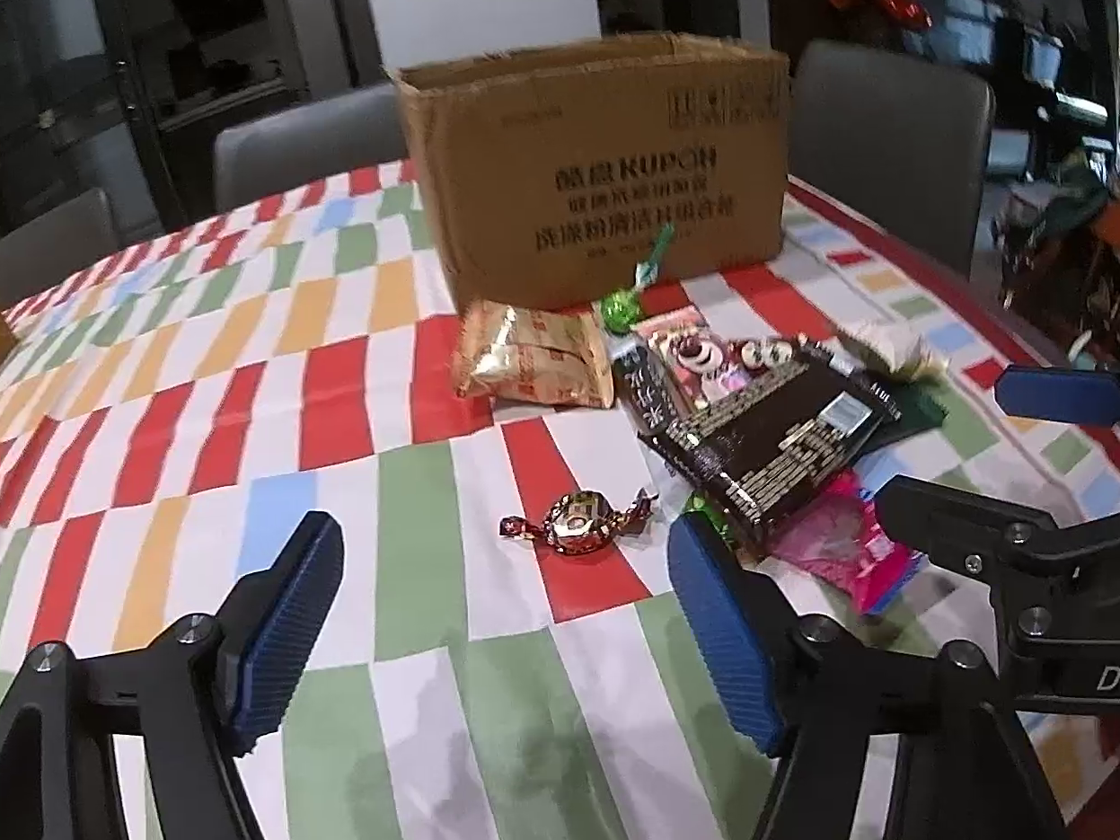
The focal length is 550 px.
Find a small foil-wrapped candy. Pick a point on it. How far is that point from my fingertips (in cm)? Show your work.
Where the fingertips would meet: at (503, 519), depth ≈ 13.1 cm
Small foil-wrapped candy: at (583, 520), depth ≈ 20.6 cm
Ahead = object depth - fingertip depth = 20.6 - 13.1 = 7.5 cm
Right of the fingertips ≈ 3.0 cm
Down from the fingertips ≈ 2.1 cm
Straight-line distance = √(ahead² + right² + down²) = √(7.5² + 3.0² + 2.1²) = 8.3 cm
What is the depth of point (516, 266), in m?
0.319
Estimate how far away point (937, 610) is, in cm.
14.9
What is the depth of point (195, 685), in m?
0.061
